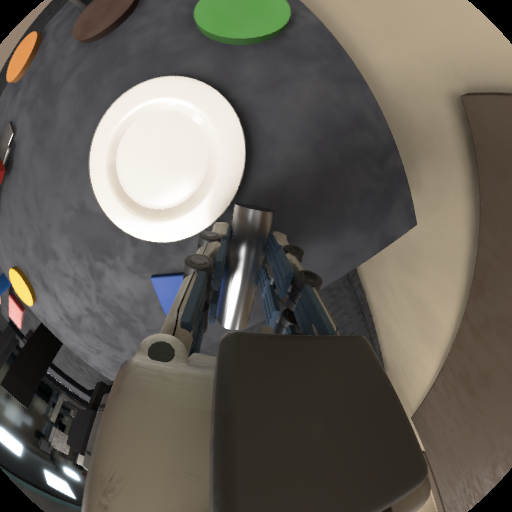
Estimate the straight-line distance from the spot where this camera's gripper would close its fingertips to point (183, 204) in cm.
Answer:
8.4

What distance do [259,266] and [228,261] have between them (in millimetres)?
25

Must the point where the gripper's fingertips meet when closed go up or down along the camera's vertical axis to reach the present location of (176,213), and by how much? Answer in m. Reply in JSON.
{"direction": "up", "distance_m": 0.047}

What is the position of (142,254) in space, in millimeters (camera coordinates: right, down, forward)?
(-127, -2, 199)

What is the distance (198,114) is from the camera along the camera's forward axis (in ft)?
0.440

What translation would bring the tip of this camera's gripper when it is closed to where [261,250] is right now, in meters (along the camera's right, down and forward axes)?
(0.012, -0.011, 0.006)

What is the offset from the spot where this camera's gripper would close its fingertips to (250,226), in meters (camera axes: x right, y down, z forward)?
(0.004, -0.029, -0.006)

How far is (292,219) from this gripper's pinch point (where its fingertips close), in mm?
76

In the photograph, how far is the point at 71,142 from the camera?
12.9cm

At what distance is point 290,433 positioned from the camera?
0.017 metres

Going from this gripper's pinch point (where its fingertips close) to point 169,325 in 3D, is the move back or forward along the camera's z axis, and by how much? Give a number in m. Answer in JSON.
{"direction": "back", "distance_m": 0.088}

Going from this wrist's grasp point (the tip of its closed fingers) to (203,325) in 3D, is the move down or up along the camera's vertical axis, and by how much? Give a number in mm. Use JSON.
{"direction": "down", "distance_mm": 33}

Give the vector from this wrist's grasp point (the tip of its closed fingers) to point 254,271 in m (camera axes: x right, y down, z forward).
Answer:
(0.006, 0.005, 0.010)

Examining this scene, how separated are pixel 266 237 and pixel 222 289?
2.35 inches

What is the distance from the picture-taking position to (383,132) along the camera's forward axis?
0.153 m

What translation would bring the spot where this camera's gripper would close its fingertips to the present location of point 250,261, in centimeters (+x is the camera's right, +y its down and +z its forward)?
(0.3, -0.3, 0.4)

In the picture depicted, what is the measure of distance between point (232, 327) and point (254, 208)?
107 mm

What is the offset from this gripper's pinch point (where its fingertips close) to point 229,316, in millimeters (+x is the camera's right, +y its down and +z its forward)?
(-16, 47, 22)

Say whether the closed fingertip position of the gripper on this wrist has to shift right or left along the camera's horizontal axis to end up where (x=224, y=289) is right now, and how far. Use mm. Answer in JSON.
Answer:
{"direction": "left", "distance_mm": 19}

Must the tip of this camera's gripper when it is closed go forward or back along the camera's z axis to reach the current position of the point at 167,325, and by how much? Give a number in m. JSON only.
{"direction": "back", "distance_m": 0.088}
